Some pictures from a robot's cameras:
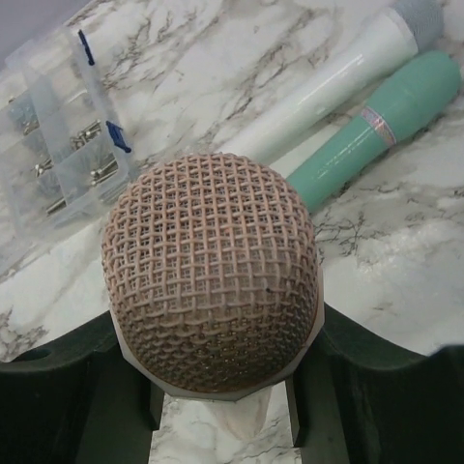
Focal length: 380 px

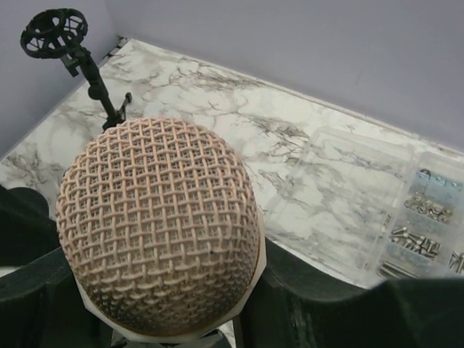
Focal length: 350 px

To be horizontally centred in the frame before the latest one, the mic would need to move left.
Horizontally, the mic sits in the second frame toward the left.
